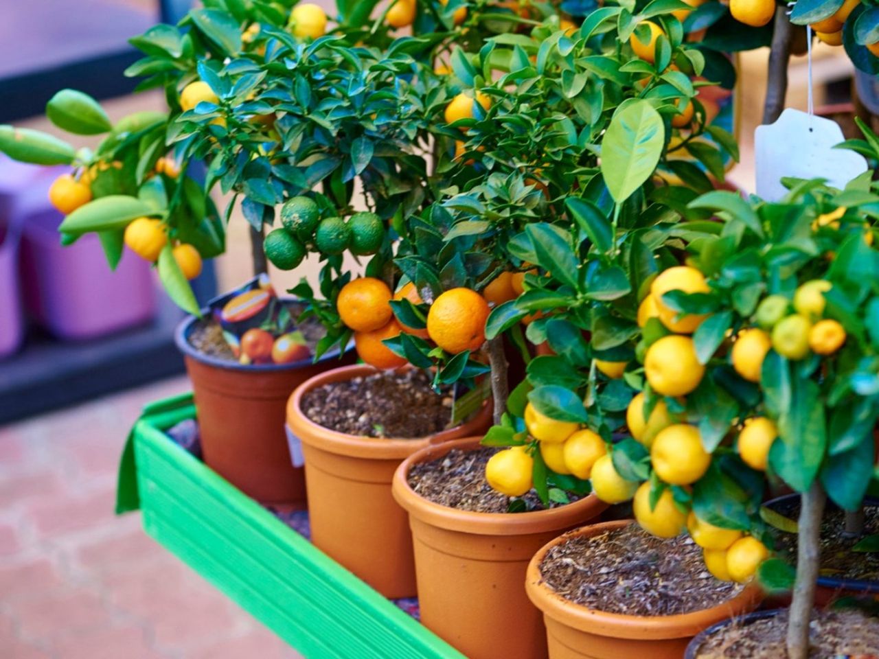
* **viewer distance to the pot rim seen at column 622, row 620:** 1.15 m
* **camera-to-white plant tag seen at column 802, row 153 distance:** 1.26 m
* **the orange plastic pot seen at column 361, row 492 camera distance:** 1.43 m
